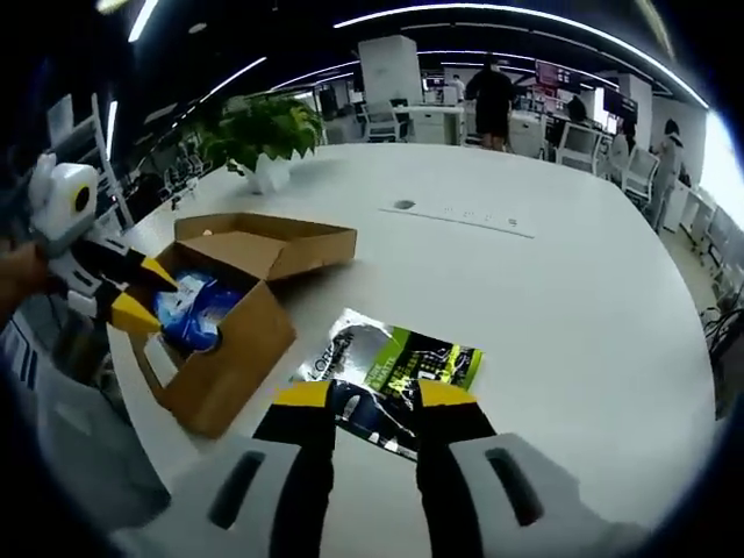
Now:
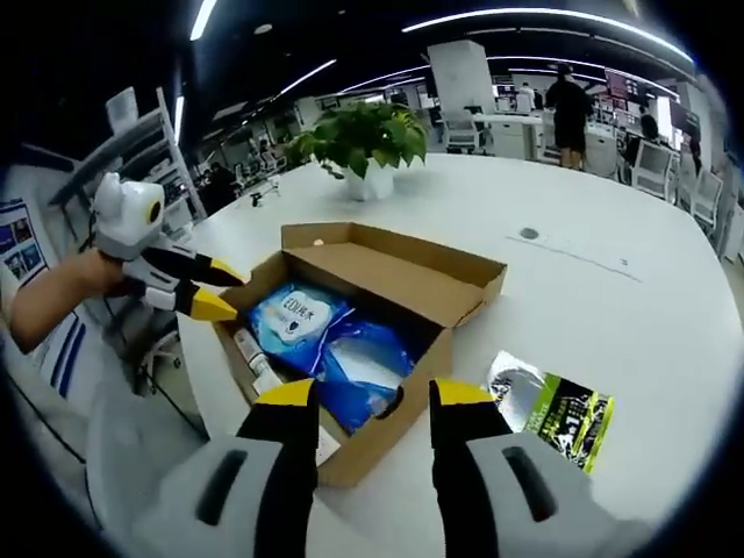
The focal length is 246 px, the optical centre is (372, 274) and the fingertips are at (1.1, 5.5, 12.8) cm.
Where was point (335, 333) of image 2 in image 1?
[204, 303]
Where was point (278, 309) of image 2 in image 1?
[173, 293]
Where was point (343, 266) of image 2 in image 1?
[217, 248]
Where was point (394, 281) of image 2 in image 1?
[250, 254]
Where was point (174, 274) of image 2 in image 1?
[98, 275]
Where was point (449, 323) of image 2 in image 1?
[264, 276]
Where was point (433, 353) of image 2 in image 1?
[249, 302]
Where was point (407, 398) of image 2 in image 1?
[230, 341]
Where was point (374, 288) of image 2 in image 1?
[232, 262]
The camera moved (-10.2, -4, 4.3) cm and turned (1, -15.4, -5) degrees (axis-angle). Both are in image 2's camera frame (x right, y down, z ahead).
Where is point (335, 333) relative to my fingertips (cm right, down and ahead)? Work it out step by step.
In image 1: (204, 303)
Lens distortion: too large to triangulate
Depth ≈ 25.9 cm
Right of the camera ≈ -4.1 cm
Down from the camera ≈ 6.4 cm
From the fingertips = (right, down, depth) - fingertips = (-4.1, 6.4, 25.9) - (1.1, 5.5, 12.8) = (-5.2, 0.9, 13.1) cm
Would closing now pinch that exact spot? no
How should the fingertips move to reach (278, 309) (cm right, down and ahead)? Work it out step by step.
In image 1: (173, 293)
Lens distortion: too large to triangulate
Depth ≈ 34.3 cm
Right of the camera ≈ -14.0 cm
Down from the camera ≈ 5.2 cm
From the fingertips = (right, down, depth) - fingertips = (-14.0, 5.2, 34.3) - (1.1, 5.5, 12.8) = (-15.1, -0.3, 21.5) cm
Would closing now pinch that exact spot? no
